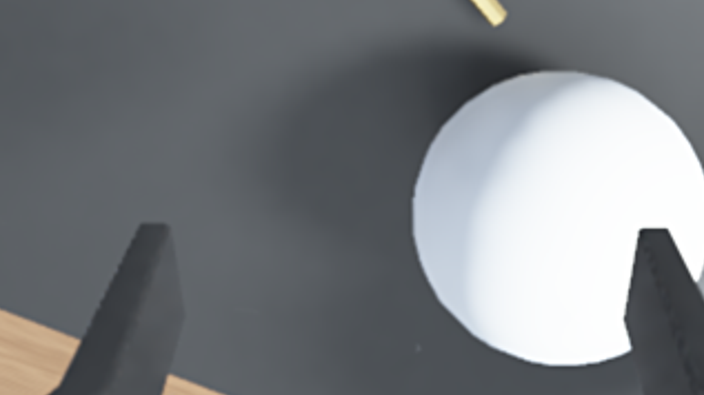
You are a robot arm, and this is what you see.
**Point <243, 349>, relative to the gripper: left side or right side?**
Left

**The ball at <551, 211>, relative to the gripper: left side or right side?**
Right

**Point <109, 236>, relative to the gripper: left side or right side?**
Left

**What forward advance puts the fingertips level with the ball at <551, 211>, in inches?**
Approx. 1.8 inches

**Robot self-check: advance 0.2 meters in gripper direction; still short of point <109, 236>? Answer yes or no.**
No

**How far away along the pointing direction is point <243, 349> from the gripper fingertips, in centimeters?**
Approx. 10.4 centimeters

